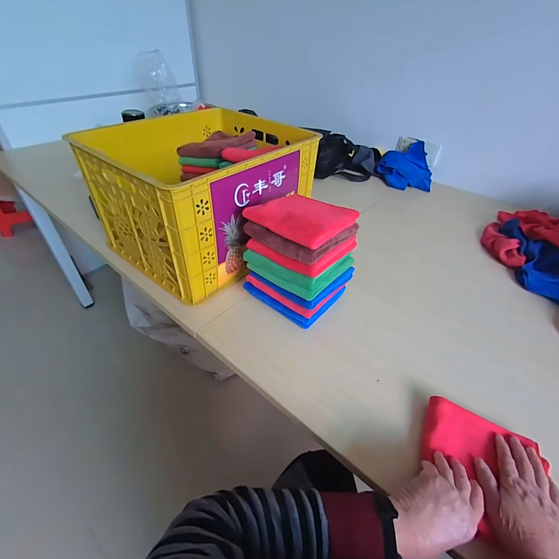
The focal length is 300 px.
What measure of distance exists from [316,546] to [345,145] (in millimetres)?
1546

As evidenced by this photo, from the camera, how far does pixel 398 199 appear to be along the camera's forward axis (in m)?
1.318

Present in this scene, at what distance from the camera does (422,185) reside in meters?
1.353

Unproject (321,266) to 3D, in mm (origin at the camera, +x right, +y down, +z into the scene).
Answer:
(78, -25, 556)

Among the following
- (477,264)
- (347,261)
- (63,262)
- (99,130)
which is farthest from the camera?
(63,262)

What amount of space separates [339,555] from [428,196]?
133.6cm

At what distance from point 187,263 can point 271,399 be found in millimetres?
310

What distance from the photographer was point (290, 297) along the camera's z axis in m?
0.607

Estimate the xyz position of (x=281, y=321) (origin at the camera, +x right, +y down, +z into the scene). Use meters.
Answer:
(0.005, 0.096, 0.686)

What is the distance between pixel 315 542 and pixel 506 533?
24.5 centimetres

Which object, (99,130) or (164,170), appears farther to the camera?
(164,170)

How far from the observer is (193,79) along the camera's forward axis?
2.223 metres

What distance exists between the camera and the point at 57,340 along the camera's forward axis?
6.104 ft

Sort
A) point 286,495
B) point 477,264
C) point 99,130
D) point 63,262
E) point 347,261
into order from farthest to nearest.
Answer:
1. point 63,262
2. point 477,264
3. point 99,130
4. point 347,261
5. point 286,495

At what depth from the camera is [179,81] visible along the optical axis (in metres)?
2.261

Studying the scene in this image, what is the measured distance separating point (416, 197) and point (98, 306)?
1918 millimetres

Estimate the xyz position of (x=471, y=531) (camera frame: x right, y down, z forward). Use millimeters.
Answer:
(224, 294, 349)

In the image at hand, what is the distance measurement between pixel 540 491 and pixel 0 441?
233.6 cm

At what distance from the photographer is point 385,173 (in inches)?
54.24

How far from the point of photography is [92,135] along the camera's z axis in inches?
28.37

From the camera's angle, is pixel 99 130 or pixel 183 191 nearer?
pixel 183 191

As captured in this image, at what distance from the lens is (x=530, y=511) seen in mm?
376
